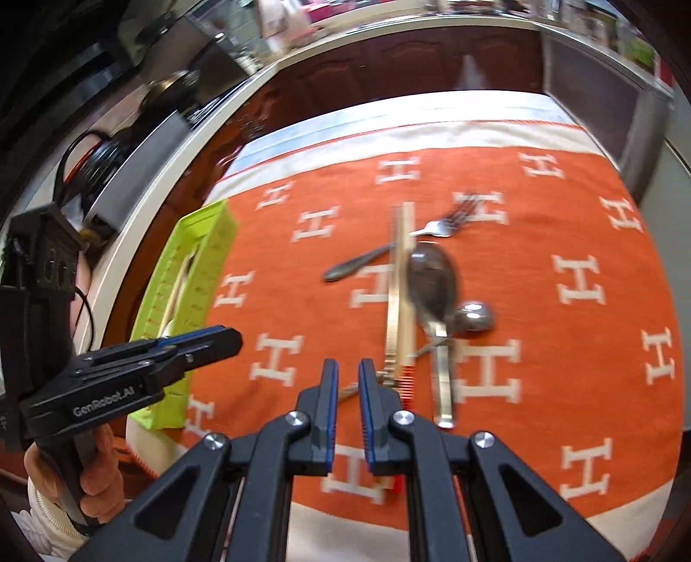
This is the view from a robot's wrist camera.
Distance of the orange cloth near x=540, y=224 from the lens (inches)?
7.3 in
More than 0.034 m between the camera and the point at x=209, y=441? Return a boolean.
true
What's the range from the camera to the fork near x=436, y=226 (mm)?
222 mm
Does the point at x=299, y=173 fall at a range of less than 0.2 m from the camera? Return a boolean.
false
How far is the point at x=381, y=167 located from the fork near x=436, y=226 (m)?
0.120 m
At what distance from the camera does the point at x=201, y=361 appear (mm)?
133 mm
